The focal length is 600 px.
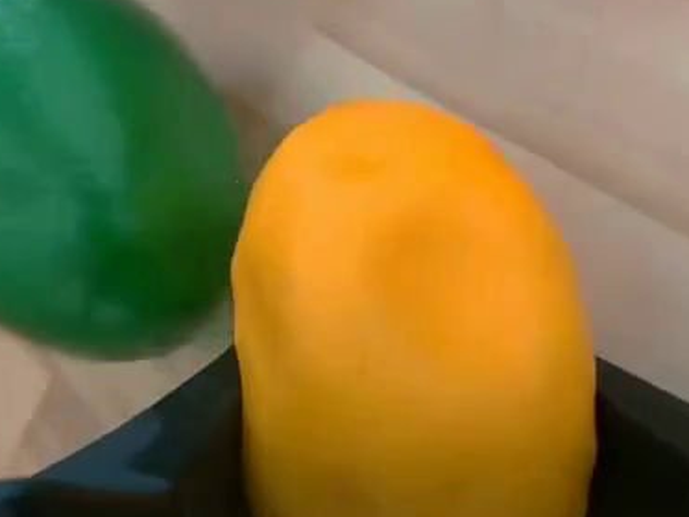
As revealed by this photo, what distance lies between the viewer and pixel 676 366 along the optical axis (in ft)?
0.338

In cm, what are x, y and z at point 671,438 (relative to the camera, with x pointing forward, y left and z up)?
(6.6, -3.7, -2.0)

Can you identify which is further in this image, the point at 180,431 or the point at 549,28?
the point at 549,28

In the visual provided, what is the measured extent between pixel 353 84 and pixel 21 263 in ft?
0.260

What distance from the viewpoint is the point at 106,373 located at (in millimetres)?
164

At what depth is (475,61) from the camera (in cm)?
12.6

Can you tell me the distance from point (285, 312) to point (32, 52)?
2.66 inches

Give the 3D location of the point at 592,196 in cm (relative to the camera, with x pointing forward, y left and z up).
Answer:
(11.2, -4.7, 1.2)

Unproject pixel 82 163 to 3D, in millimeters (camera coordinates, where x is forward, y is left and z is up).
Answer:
(98, 43, 16)

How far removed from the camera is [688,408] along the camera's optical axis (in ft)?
0.243

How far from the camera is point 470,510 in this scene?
0.230 ft

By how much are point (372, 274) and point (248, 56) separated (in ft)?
0.334

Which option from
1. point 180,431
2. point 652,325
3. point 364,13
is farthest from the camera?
point 364,13

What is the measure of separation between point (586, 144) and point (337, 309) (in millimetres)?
69

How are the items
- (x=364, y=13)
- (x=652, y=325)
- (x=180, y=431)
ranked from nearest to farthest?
(x=180, y=431)
(x=652, y=325)
(x=364, y=13)

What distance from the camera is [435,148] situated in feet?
0.259

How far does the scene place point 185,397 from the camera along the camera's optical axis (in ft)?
0.254

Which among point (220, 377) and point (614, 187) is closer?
point (220, 377)

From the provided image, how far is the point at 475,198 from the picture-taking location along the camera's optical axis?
0.249ft

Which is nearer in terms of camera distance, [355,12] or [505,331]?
[505,331]

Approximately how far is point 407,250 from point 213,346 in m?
0.087

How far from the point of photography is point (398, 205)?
7.4cm

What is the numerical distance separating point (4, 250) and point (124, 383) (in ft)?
0.225
